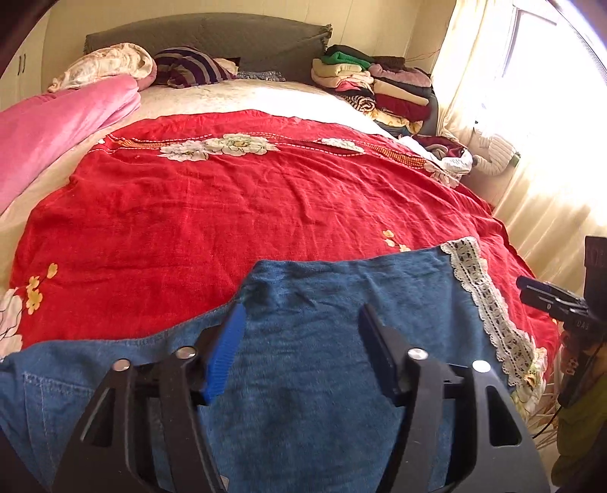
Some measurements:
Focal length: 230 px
how far apart the spot at (x=381, y=101) and the spot at (x=131, y=273)
(in centimeters) Return JSON.
Answer:
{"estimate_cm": 181.0}
how far apart the spot at (x=190, y=235) and the spot at (x=152, y=264)
(in centimeters) Return JSON.
Answer:
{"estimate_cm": 4.6}
how far apart the spot at (x=182, y=181) and the spot at (x=478, y=175)
(in centimeters) Return JSON.
Answer:
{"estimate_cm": 174.4}
Could you estimate how far the spot at (x=190, y=235) is from the camera, in centimeters? Return JSON.
Answer:
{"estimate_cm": 20.1}
Determine whether the spot at (x=343, y=241) is positioned farther from the camera than the spot at (x=131, y=273). Return JSON.
Answer:
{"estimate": true}
